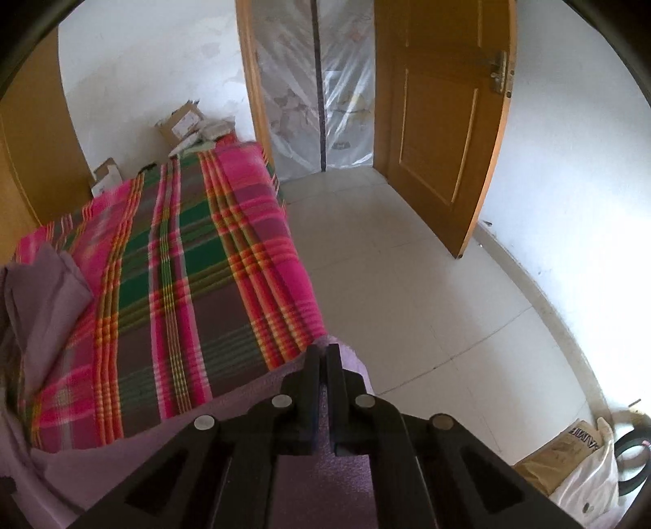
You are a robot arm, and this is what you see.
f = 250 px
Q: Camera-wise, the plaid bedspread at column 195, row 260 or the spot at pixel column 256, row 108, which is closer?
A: the plaid bedspread at column 195, row 260
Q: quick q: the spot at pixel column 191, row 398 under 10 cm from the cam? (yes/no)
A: no
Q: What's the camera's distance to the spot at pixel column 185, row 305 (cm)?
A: 16.9 cm
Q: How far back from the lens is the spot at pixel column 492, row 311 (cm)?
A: 92.8 cm
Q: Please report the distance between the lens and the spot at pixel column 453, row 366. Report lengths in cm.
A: 81.1 cm
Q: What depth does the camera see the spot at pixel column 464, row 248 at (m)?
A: 1.069 m
